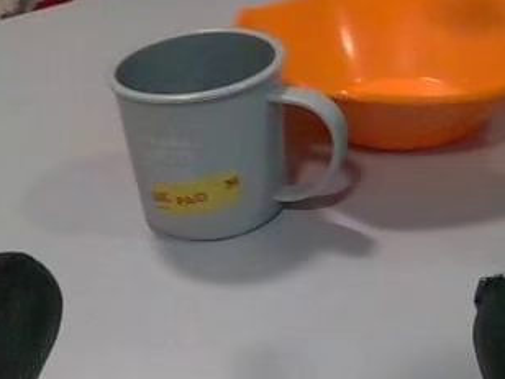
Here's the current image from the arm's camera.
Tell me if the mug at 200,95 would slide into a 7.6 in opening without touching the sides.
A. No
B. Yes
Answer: B.
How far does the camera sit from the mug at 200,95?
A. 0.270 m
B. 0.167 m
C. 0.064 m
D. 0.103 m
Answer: A.
